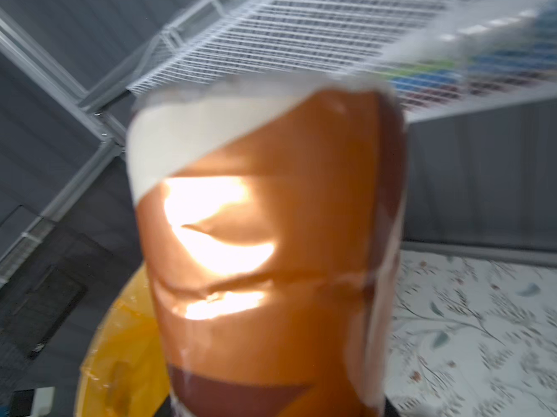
1. Camera distance of the surface at (70, 79)?
Options: 62.4 centimetres | 157.4 centimetres | 99.1 centimetres | 250.1 centimetres
62.4 centimetres
2. Camera distance of the surface at (27, 53)?
Options: 188.3 centimetres | 104.3 centimetres | 57.8 centimetres | 339.8 centimetres
57.8 centimetres
3. Camera distance of the orange liner at (117, 366)?
Options: 67.3 centimetres | 33.9 centimetres | 17.1 centimetres
33.9 centimetres
4. Camera distance of the surface at (539, 200)?
Options: 36.1 centimetres | 17.9 centimetres | 72.5 centimetres
36.1 centimetres
5. Camera distance of the surface at (103, 94)?
Options: 36.4 centimetres | 137.6 centimetres | 56.7 centimetres | 88.3 centimetres
56.7 centimetres
6. Camera distance of the surface at (119, 332)?
Options: 35.8 centimetres | 24.0 centimetres | 16.1 centimetres
35.8 centimetres
7. Distance, the surface at (103, 94) to the orange liner at (117, 366)?
Options: 14.5 centimetres | 26.3 centimetres | 47.6 centimetres
47.6 centimetres
8. ok so the surface at (372, 68) and the surface at (421, 28), which one is further away from the camera in this shot
Options: the surface at (372, 68) | the surface at (421, 28)
the surface at (372, 68)
